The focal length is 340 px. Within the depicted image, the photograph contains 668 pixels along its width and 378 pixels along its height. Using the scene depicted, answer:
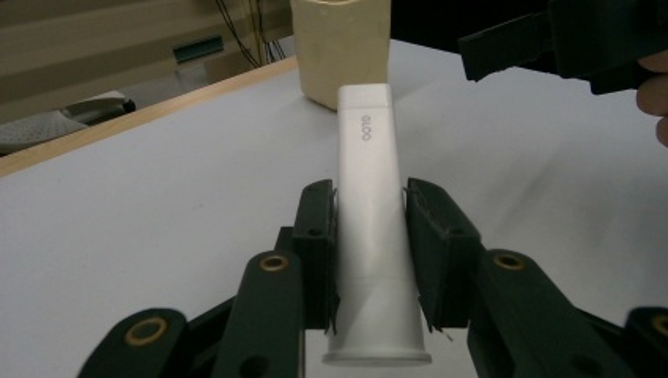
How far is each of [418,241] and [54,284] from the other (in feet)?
0.799

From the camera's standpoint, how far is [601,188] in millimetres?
258

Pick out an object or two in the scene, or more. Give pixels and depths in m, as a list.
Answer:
- long white rectangular plastic tube (371,221): 0.086 m

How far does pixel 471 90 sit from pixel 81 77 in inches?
51.53

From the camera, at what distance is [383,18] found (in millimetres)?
335

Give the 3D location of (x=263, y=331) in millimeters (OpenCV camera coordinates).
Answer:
(-10, 20, 47)

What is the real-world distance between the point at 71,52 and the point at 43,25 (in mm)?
94

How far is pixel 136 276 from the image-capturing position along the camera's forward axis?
0.216 m

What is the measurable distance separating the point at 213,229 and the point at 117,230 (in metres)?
0.073

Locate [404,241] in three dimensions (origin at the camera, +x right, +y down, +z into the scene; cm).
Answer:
(1.7, 1.3, 8.4)

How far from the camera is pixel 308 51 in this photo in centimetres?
34.8

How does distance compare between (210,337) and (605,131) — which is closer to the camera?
(210,337)

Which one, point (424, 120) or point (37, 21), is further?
point (37, 21)

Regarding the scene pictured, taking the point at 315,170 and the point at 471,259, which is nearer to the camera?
the point at 471,259

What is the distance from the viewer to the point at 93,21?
112.3cm

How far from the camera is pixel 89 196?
0.929 ft

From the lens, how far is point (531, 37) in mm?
179

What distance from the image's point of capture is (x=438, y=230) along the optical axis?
2.71 inches
